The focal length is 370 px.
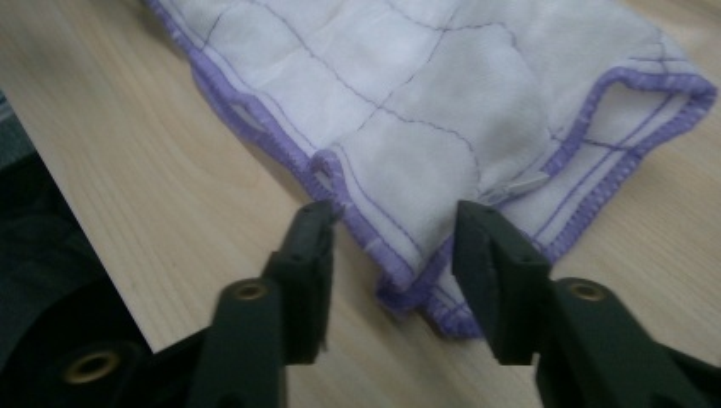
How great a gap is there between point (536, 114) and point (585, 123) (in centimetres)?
1.8

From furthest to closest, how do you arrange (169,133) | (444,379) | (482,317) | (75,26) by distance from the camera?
(75,26)
(169,133)
(444,379)
(482,317)

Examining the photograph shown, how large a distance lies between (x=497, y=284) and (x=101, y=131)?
0.573 ft

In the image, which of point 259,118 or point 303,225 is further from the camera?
point 259,118

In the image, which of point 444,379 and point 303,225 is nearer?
point 303,225

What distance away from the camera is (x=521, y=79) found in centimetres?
12.6

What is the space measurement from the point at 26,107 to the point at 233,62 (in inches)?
3.99

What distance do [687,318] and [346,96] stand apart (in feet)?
0.464

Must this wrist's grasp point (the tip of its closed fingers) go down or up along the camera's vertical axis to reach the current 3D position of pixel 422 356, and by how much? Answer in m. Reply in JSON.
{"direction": "down", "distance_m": 0.041}

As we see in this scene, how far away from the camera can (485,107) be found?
125mm

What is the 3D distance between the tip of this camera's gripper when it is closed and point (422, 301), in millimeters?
29

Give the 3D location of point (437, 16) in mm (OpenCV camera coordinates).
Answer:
(35, -83, 161)

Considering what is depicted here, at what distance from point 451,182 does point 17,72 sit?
214mm

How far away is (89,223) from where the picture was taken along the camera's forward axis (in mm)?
145

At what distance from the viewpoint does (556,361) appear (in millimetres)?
64

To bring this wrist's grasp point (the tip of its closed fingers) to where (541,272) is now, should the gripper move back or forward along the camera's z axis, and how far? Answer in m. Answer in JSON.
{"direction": "back", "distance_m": 0.043}

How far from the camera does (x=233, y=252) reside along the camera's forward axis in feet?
0.450

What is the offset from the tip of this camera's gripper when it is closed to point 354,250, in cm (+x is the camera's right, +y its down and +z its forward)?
(-1.1, 0.8, 2.2)

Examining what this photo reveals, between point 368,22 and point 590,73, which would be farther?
point 368,22

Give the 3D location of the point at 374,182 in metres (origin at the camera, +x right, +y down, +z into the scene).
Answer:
(0.005, -0.007, 0.121)

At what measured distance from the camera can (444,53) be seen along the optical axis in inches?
5.65

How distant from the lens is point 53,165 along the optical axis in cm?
15.7

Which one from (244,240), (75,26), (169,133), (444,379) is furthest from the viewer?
(75,26)

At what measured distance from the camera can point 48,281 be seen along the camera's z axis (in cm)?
22.0

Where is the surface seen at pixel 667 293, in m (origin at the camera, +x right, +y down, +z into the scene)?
(0.102, 0.029, 0.121)

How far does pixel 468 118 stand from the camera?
0.127 m

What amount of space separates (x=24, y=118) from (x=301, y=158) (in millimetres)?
137
